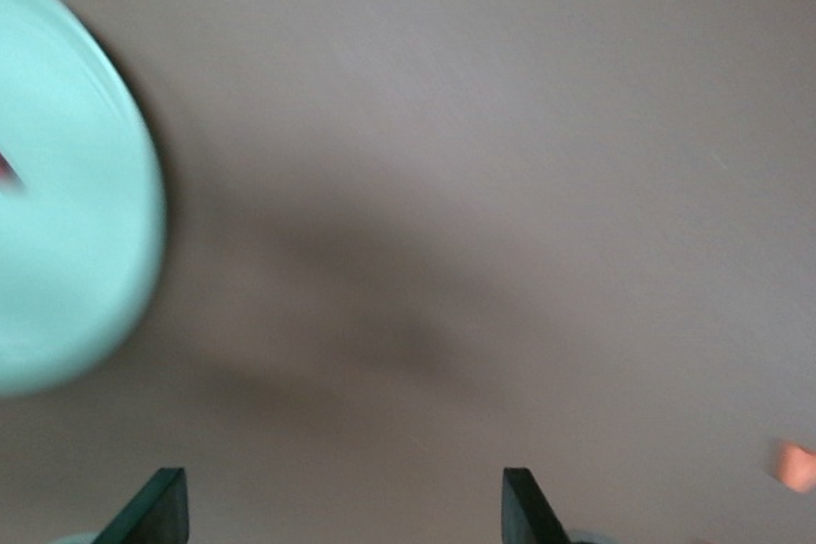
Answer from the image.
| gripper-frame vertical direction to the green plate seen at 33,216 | up |
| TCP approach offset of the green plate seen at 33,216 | 4 in |
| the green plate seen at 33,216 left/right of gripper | left |
